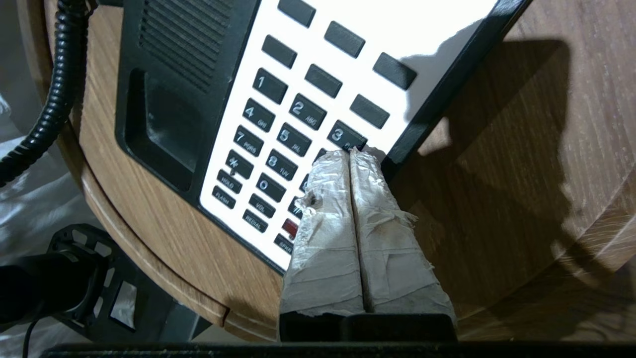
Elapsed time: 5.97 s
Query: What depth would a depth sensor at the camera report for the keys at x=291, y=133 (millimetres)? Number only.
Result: 136
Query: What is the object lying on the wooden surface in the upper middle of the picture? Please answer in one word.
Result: Telephone
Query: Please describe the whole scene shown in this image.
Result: A black desk telephone with a white faceplate and dark buttons rests on a wooden tabletop with a curved edge. Two gripper fingers wrapped in worn, silvery tape extend from the bottom of the view over the lower part of the keypad. A coiled black cord is visible at the upper left, and shadows fall across the wood on the right.
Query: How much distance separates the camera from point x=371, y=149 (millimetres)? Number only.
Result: 123
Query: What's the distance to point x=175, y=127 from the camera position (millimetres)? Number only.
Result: 183
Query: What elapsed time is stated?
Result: 5.97 s
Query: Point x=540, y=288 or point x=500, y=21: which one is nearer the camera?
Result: point x=500, y=21
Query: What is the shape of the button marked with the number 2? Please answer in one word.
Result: Rectangular
